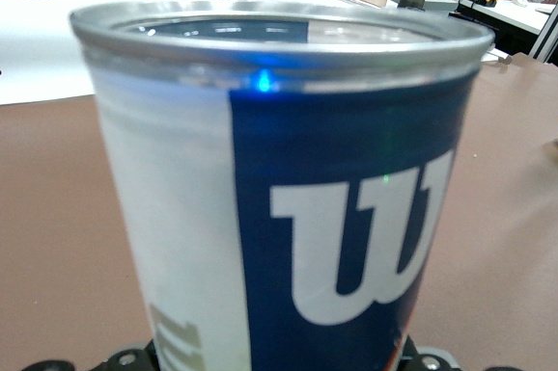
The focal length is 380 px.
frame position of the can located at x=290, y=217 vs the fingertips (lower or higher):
Higher
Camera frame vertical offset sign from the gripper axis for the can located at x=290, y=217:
Up
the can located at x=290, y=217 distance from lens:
67 mm
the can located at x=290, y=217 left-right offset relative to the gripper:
Right 7 mm
